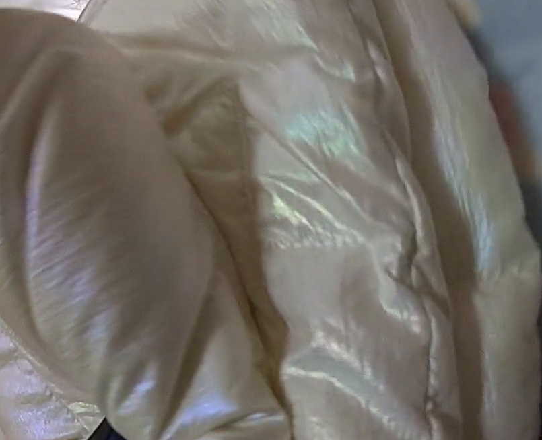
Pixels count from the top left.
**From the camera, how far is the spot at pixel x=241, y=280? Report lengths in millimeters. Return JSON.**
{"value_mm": 91}

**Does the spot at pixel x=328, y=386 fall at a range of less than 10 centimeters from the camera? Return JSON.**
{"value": true}

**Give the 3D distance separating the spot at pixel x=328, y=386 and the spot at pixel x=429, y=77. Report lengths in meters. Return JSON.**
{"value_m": 0.076}

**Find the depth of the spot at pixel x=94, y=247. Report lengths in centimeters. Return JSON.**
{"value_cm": 7.4}

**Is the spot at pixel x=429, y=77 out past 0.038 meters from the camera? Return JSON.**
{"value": true}

